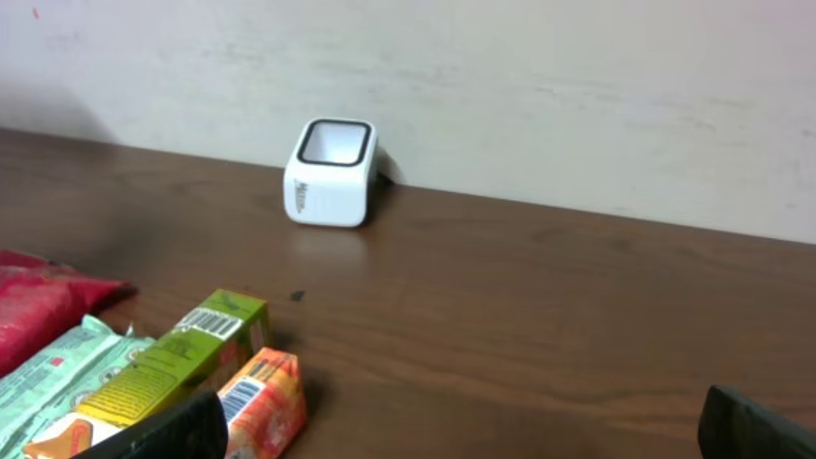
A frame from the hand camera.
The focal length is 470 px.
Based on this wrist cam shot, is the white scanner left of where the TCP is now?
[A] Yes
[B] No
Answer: [A]
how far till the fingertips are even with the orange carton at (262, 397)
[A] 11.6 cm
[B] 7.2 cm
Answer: [A]
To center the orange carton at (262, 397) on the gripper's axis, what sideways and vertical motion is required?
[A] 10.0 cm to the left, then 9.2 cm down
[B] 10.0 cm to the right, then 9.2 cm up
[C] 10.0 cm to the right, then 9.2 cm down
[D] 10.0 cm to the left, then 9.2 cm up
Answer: [A]
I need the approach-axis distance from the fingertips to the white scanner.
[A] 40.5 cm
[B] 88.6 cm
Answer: [A]
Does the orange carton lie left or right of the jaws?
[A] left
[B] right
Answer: [A]
